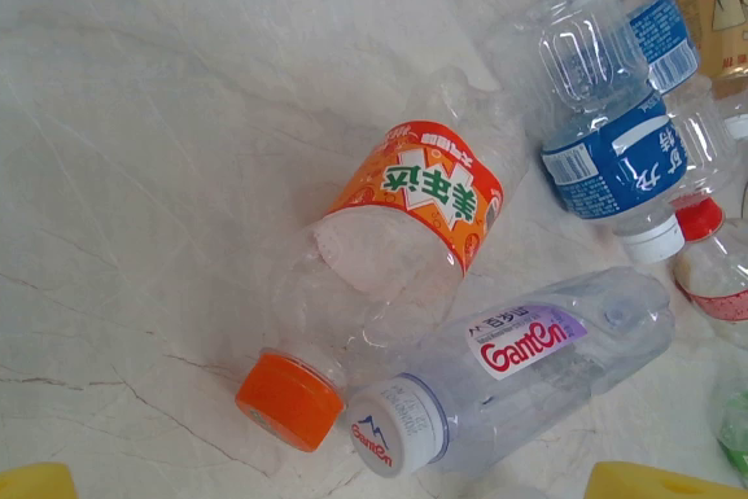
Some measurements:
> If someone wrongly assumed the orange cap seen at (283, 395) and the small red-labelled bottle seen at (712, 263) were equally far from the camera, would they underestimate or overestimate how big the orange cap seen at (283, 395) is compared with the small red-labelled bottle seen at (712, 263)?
overestimate
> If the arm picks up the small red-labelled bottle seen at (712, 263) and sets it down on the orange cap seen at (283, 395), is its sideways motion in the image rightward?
no
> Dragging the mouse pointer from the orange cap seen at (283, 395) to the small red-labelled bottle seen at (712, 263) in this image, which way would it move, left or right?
right
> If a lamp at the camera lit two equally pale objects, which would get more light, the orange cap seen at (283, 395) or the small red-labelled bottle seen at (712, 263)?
the orange cap
